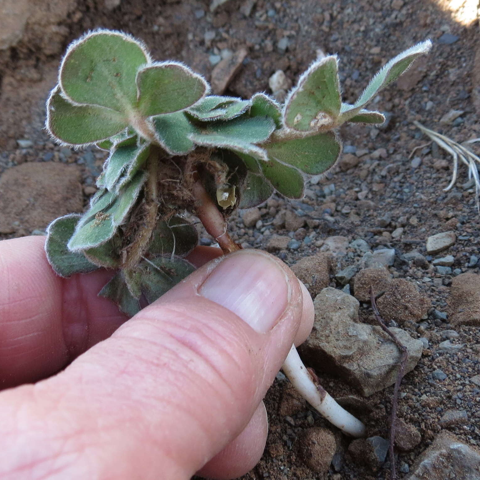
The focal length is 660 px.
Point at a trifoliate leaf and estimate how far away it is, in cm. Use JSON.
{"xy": [103, 70], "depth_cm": 13.2}
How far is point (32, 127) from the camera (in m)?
0.284
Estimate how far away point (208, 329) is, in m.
0.142
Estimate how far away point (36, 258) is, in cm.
17.8
